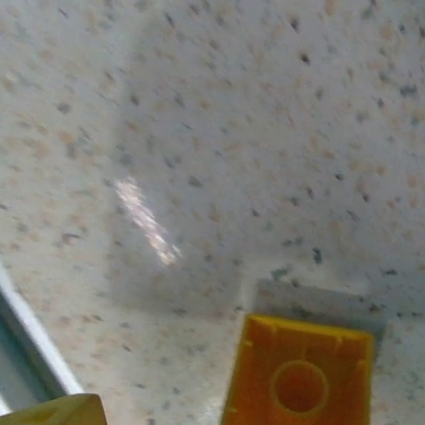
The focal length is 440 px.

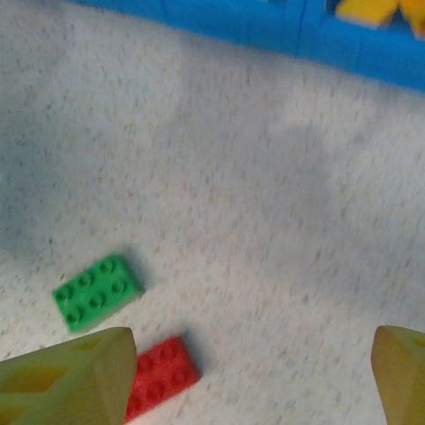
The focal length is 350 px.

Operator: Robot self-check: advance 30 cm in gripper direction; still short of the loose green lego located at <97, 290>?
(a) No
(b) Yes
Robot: a
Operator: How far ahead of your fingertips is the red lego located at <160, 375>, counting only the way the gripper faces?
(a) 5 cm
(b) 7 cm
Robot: b
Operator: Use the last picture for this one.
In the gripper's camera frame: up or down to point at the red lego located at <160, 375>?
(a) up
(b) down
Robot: b
